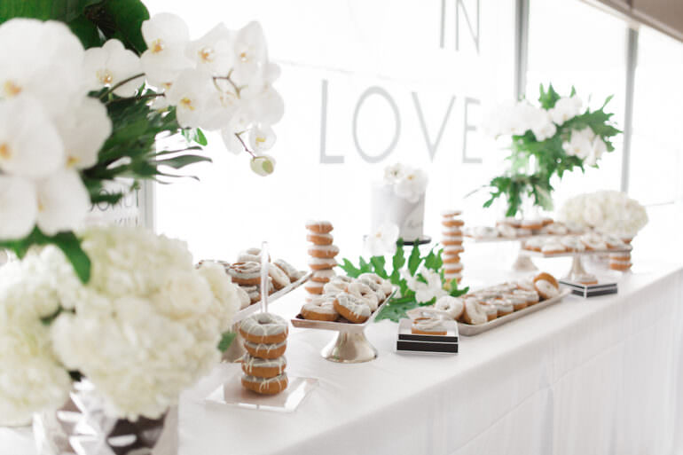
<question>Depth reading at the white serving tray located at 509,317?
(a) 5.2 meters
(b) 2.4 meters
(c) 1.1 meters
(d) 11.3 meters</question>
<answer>(b)</answer>
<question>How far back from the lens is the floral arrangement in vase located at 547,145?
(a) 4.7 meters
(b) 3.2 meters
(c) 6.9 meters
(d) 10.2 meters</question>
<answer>(b)</answer>
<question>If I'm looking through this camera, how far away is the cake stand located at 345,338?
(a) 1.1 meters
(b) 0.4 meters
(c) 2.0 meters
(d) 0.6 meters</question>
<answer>(c)</answer>
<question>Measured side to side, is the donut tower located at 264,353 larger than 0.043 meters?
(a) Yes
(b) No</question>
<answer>(a)</answer>
